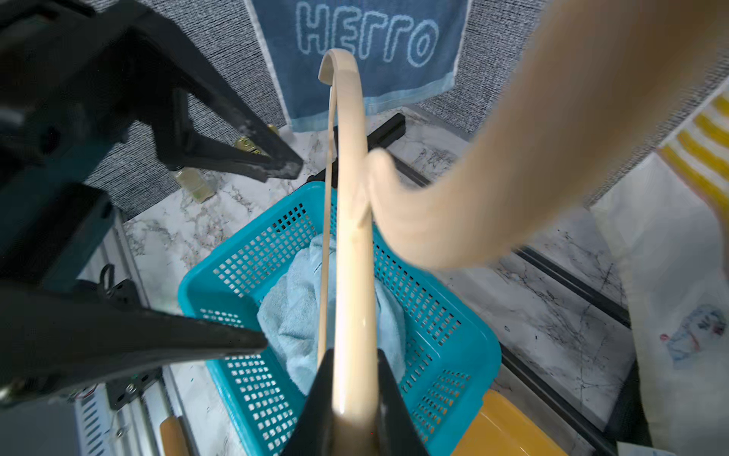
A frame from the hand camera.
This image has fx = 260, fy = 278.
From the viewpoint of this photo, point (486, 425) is 12.6in away.
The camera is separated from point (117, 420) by 14.4in.
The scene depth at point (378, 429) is 2.5in.
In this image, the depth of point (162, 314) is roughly 3.2in.
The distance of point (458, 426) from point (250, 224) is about 14.0in.
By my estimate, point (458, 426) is 9.6in from the camera.
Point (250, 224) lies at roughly 15.7in from the camera.
